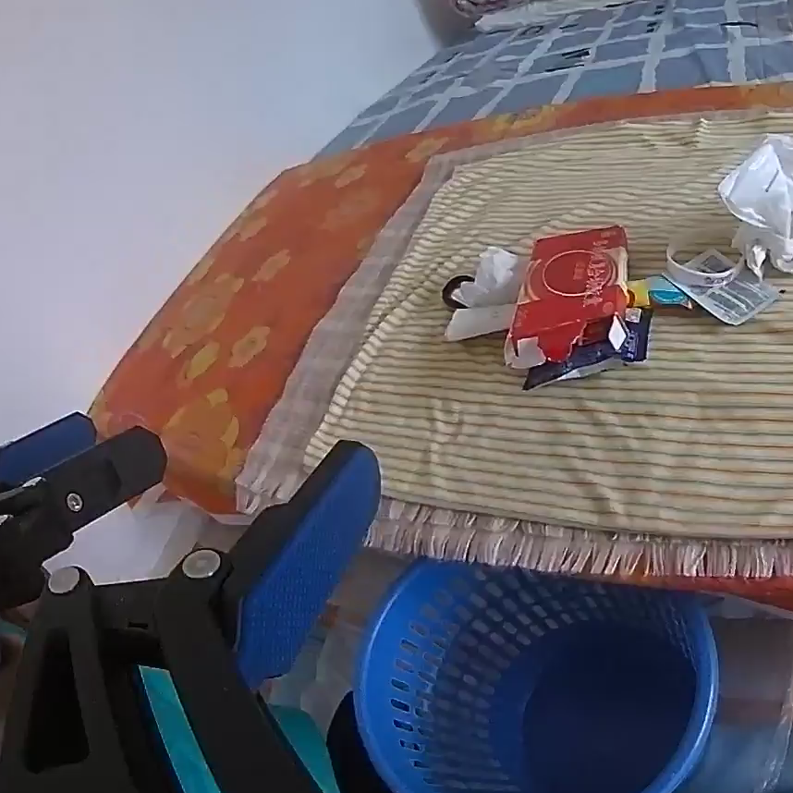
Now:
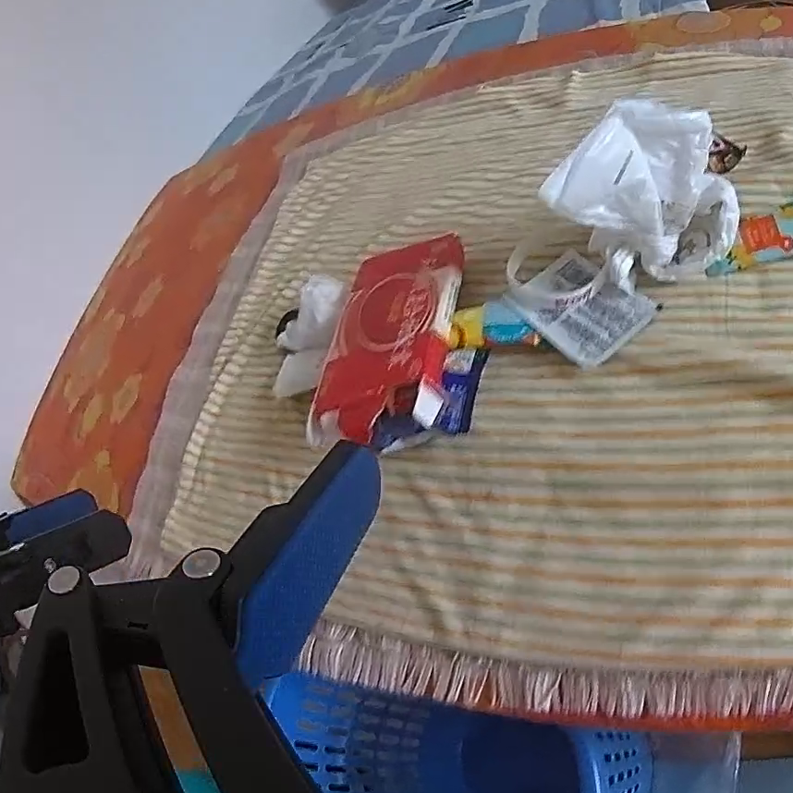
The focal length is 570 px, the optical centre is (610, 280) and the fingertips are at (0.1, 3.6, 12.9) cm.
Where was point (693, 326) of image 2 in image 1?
out of view
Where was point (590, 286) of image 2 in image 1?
[730, 271]
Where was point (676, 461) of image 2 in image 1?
out of view
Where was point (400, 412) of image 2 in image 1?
[590, 342]
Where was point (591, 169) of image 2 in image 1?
[751, 179]
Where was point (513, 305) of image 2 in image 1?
[670, 280]
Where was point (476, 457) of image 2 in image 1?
[640, 385]
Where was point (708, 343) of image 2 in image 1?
out of view
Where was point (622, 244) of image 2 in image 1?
[758, 242]
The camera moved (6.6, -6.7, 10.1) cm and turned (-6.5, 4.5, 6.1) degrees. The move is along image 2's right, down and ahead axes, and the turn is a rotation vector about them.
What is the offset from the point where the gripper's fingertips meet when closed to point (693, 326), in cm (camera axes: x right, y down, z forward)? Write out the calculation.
In image 1: out of view, so can't triangulate
Depth ≈ 31.2 cm
Right of the camera = (x − centre x) × depth / focal length = (693 − 610) × 31.2 / 570 = 4.5 cm
Down from the camera = (y − centre y) × depth / focal length = (326 − 280) × 31.2 / 570 = 2.5 cm
Offset = (right, down, depth) − fingertips = (4.5, 2.5, 31.2) − (0.1, 3.6, 12.9) = (4.4, -1.1, 18.3) cm
Between the fingers? no
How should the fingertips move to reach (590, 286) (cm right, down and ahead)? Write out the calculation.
In image 1: (730, 271)
Lens distortion: small
Corrected for the turn = (730, 271) rotated by (6.5, -4.5, -6.1) degrees = (680, 196)
Parallax in x = 680 − 590 = 90 px
Pixels from centre = 680 − 610 = 70 px
Depth = (focal length × move right − pixels from centre × move ahead) / parallax = (570 × 6.6 − 70 × 10.1) / 90 = (3762 − 707) / 90 = 3055 / 90 = 33.9 cm
Right of the camera = (x − centre x) × depth / focal length = (590 − 610) × 33.9 / 570 = -1.2 cm
Down from the camera = (y − centre y) × depth / focal length = (286 − 280) × 33.9 / 570 = 0.4 cm
Offset = (right, down, depth) − fingertips = (-1.2, 0.4, 33.9) − (0.1, 3.6, 12.9) = (-1.3, -3.2, 21.0) cm
Between the fingers? no
